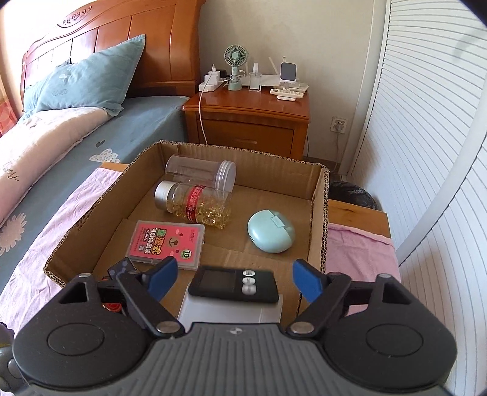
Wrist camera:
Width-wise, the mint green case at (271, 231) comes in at 5.8 cm.
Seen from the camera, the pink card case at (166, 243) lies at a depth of 24.7 cm.
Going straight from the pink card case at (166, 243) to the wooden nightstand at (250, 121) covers 65.8 cm.
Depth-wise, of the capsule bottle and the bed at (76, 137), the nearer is the capsule bottle.
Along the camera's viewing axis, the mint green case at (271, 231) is 25.0 cm out.
